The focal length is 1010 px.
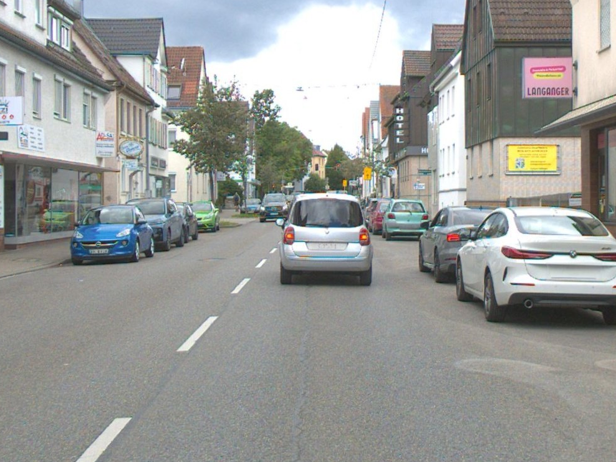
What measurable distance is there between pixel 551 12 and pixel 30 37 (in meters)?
19.0

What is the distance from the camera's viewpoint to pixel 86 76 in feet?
123

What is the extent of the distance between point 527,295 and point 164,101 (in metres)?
49.5

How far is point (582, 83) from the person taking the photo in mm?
25021

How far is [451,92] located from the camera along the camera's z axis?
50.4 m

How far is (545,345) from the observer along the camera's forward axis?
10803mm

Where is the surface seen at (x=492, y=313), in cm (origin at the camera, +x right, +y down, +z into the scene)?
(234, 99, 1272)

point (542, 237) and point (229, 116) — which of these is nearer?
point (542, 237)

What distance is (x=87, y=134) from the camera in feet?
129

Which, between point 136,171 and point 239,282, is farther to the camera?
point 136,171

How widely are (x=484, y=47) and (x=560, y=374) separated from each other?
32.0 m

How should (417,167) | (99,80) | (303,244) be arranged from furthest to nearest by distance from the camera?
(417,167) → (99,80) → (303,244)

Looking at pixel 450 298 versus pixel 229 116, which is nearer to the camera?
pixel 450 298

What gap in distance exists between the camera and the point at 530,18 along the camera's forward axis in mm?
37473

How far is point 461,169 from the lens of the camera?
158ft

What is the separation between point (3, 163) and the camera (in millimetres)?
29075

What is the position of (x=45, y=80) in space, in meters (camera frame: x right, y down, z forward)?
(-8.70, -4.76, 33.57)

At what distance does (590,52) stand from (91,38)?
32.6 metres

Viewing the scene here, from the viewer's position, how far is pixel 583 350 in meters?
10.5

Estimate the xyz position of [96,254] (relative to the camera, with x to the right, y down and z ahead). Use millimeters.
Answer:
(-5370, 568, 25851)

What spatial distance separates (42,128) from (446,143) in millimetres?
25571

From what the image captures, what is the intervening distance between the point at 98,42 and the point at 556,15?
85.5 feet

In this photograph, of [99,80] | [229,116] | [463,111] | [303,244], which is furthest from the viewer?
[229,116]
